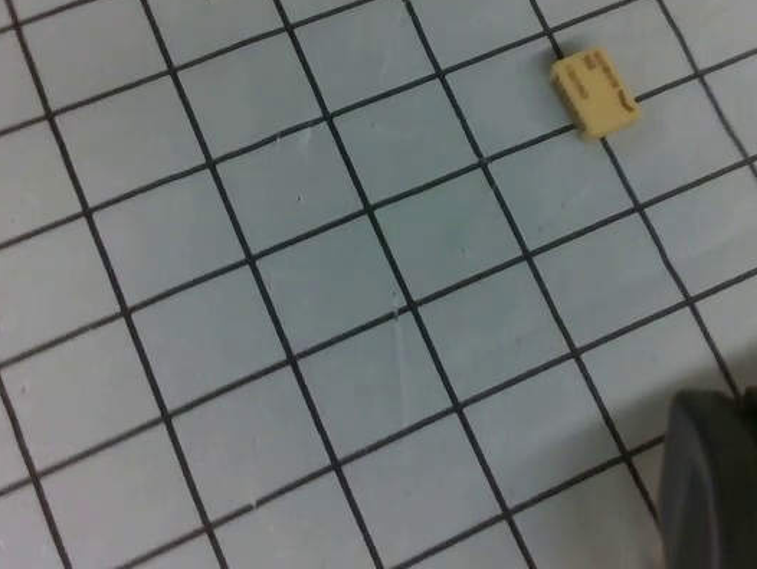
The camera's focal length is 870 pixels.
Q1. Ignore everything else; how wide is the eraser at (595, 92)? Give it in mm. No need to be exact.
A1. 25 millimeters.

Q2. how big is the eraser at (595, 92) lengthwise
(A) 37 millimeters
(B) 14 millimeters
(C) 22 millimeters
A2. (A) 37 millimeters

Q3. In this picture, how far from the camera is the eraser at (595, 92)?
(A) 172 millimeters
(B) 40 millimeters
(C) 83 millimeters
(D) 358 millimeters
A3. (D) 358 millimeters

